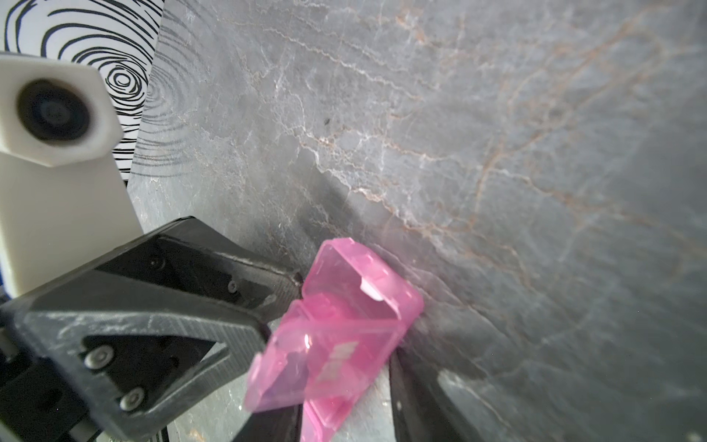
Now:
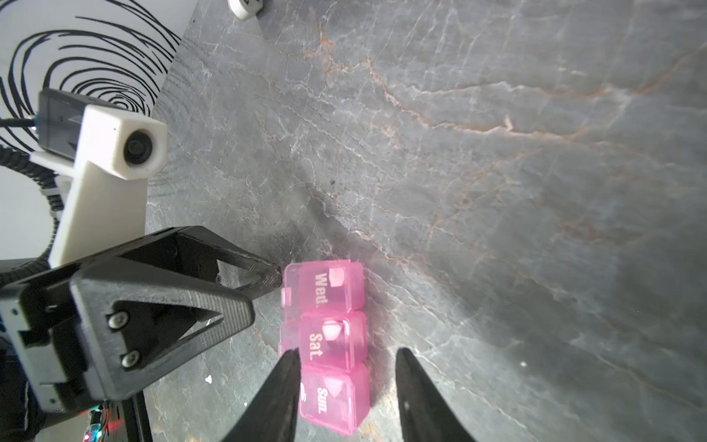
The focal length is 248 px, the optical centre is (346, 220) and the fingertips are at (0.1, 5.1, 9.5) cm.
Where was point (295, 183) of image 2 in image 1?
[281, 132]
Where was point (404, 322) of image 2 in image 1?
[436, 330]
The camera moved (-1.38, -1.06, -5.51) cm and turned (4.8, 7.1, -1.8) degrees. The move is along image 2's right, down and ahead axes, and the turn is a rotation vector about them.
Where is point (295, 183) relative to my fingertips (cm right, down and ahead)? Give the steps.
Same point in image 1: (281, 132)
Lens distortion: small
Without the rotation = (281, 132) rotated by (-4.8, -7.1, 1.8) degrees = (252, 149)
Parallax in x = 252 - 295 = -43 px
Pixels from centre = 252 - 346 = -94 px
Depth = (focal length * move right - pixels from centre * move ahead) / parallax = (248 * (-1.38) - (-94) * (-5.51)) / (-43) = (-342.24 - 517.94) / (-43) = -860.18 / (-43) = 20.0 cm
Right of the camera ~ -4.2 cm
Down from the camera ~ -2.8 cm
Offset = (right, down, depth) - fingertips = (-4.2, -2.8, 20.0) - (0.1, 5.1, 9.5) = (-4.3, -7.9, 10.5) cm
Between the fingers? no
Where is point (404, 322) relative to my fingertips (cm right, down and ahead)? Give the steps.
Same point in image 1: (436, 330)
Lens distortion: small
Without the rotation = (436, 330) rotated by (-4.8, -7.1, 1.8) degrees = (402, 354)
Parallax in y = 354 - 322 = 32 px
Pixels from centre = 354 - 220 = 134 px
Depth = (focal length * move down - pixels from centre * move ahead) / parallax = (248 * (-1.06) - 134 * (-5.51)) / 32 = (-262.88 - (-738.34)) / 32 = 475.46 / 32 = 14.9 cm
Right of the camera ~ 3.5 cm
Down from the camera ~ 5.7 cm
Offset = (right, down, depth) - fingertips = (3.5, 5.7, 14.9) - (0.1, 5.1, 9.5) = (3.4, 0.6, 5.4) cm
Between the fingers? no
